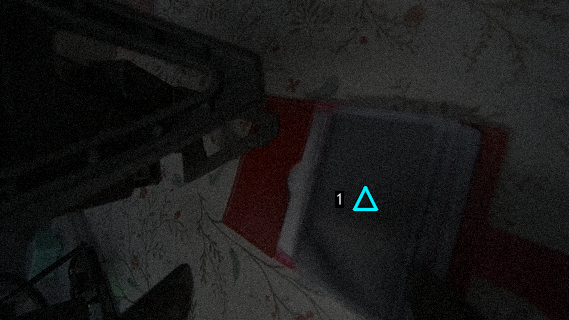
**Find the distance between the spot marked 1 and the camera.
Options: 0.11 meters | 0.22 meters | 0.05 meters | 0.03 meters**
0.11 meters

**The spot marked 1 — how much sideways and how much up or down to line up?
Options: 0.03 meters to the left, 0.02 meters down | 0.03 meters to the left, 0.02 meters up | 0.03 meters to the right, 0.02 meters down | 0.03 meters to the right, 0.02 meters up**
0.03 meters to the right, 0.02 meters up

